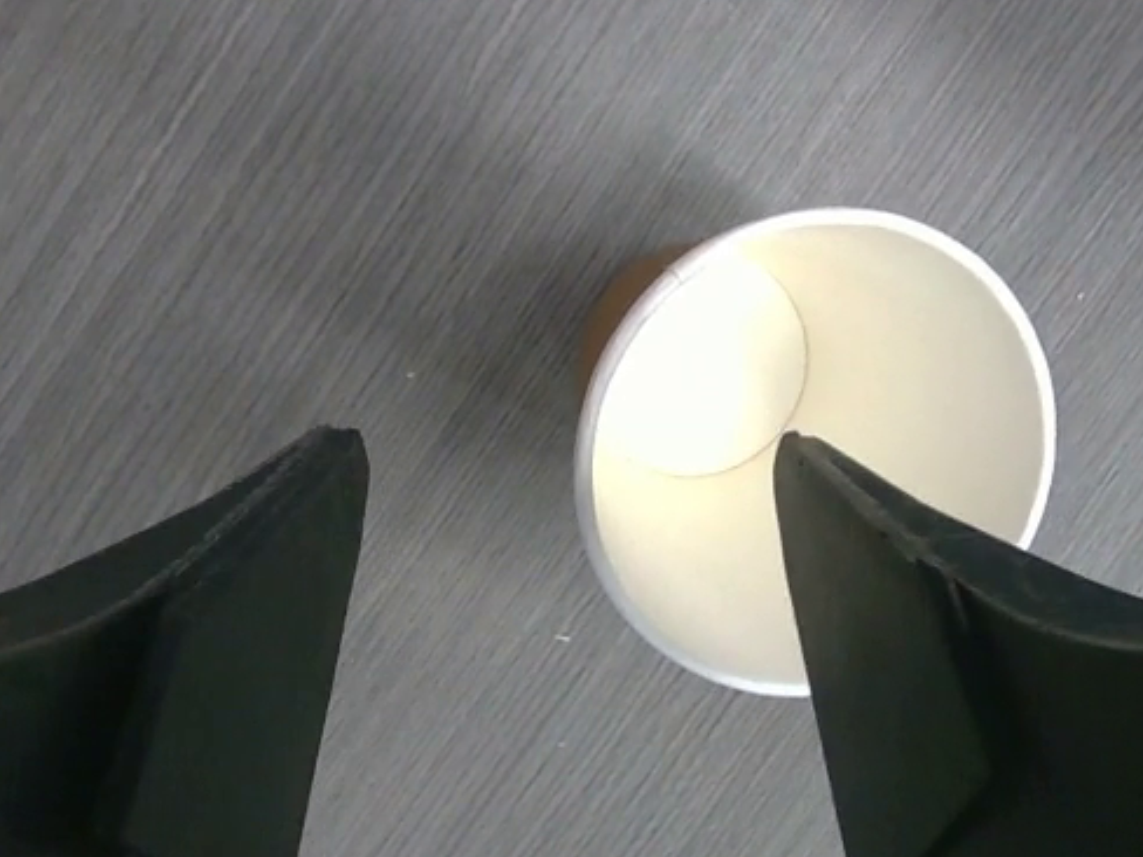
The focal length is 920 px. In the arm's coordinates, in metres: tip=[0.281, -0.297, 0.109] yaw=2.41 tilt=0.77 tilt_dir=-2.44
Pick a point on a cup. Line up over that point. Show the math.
Cup: at (720, 340)
Spot straight below the gripper: (566, 446)
Error right in the image ≈ 0.053 m
Error up in the image ≈ 0.006 m
Image right, in the arm's axes = (cos(yaw), sin(yaw)) = (cos(2.41), sin(2.41)) = (-0.744, 0.668)
Image up, in the arm's axes = (-sin(yaw), cos(yaw)) = (-0.668, -0.744)
Move = error right × image right + error up × image up = 0.053 × (-0.744, 0.668) + 0.006 × (-0.668, -0.744) = (-0.043, 0.031) m
New position = tip + move = (0.281, -0.297) + (-0.043, 0.031) = (0.238, -0.266) m
Length of the move = √((-0.043)² + 0.031²) = 0.053 m
Lined up already (within 0.02 m)? 0.053 ≥ 0.02, so no
